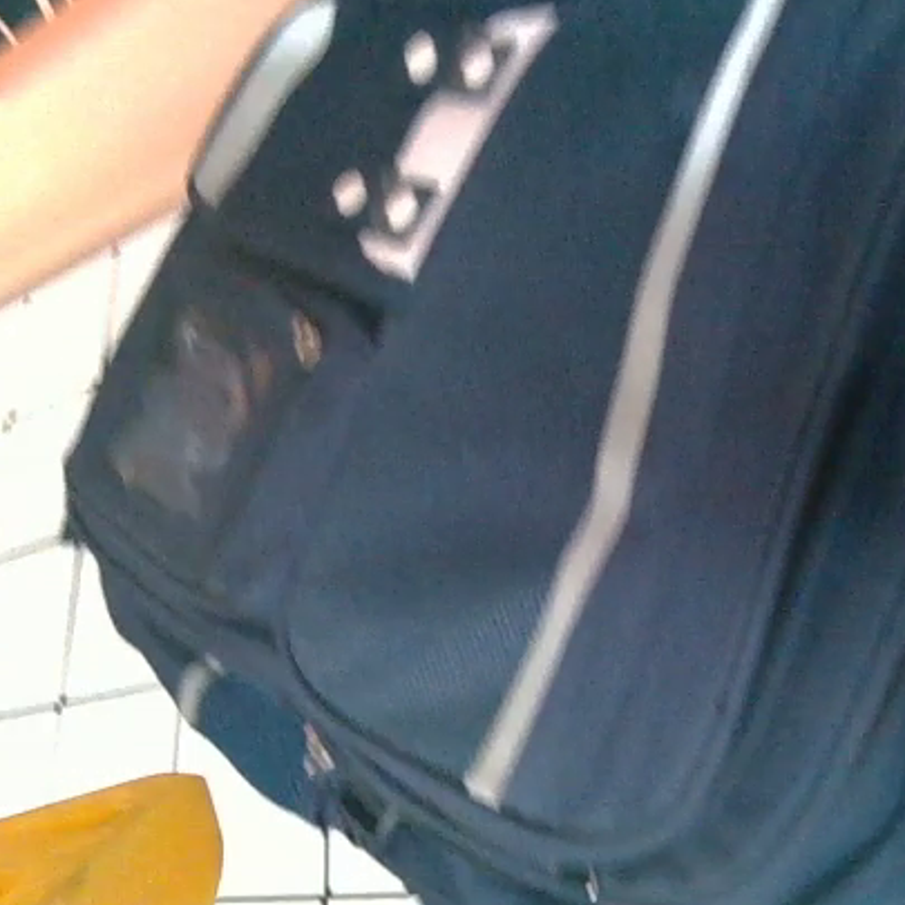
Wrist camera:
Prompt: How far off is the backpack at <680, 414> from whoever took this picture?
A. 41 cm
B. 156 cm
C. 80 cm
D. 21 cm
Response: D

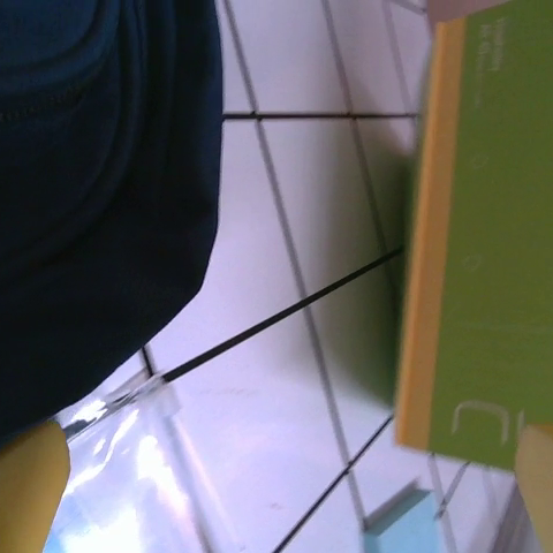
Prompt: How far off is the backpack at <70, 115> from whoever took this picture?
A. 8 cm
B. 14 cm
C. 25 cm
Response: B

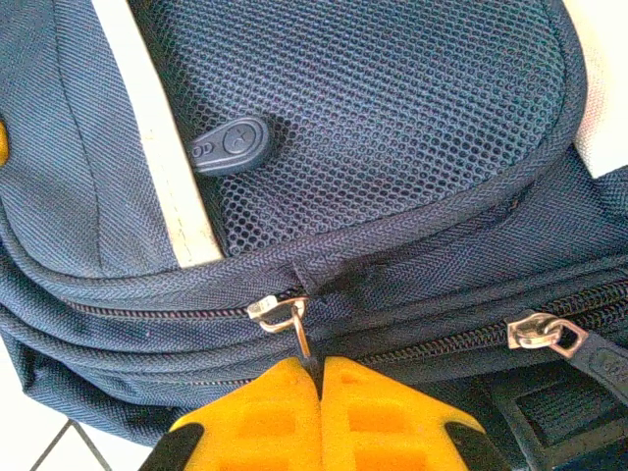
Prompt: How far off is the dark zipper teeth at <601, 306> from whoever took this picture?
A. 22 cm
B. 10 cm
Response: B

